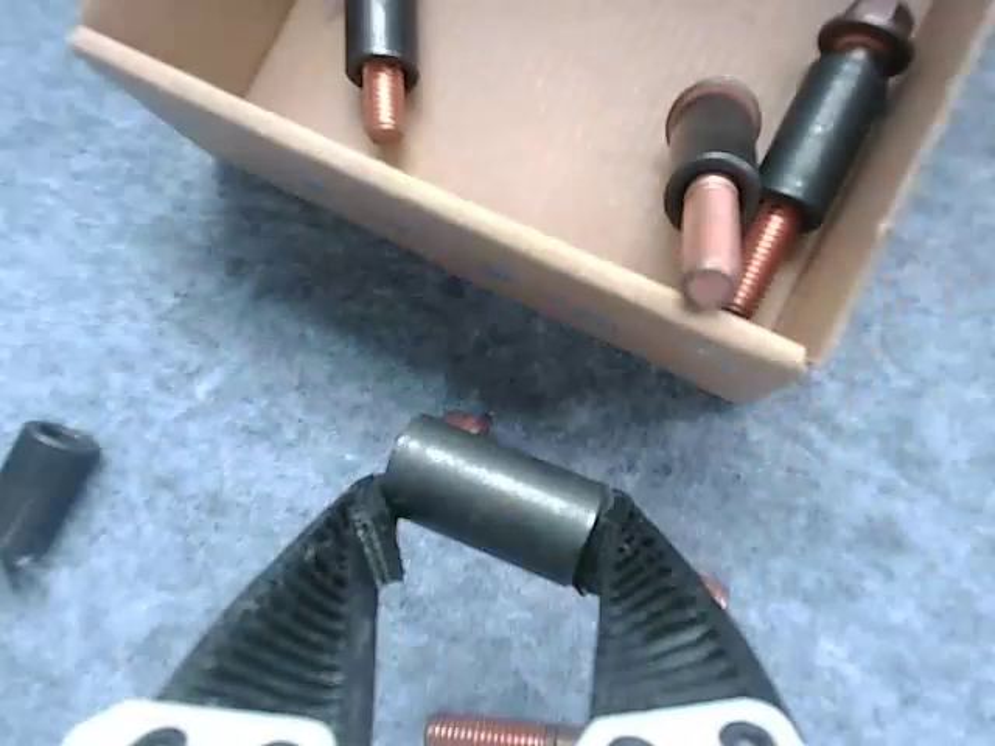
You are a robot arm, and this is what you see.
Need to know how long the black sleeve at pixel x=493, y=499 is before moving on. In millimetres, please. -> 35
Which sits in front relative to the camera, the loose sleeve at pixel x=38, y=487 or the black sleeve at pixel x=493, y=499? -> black sleeve
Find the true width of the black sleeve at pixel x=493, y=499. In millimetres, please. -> 17
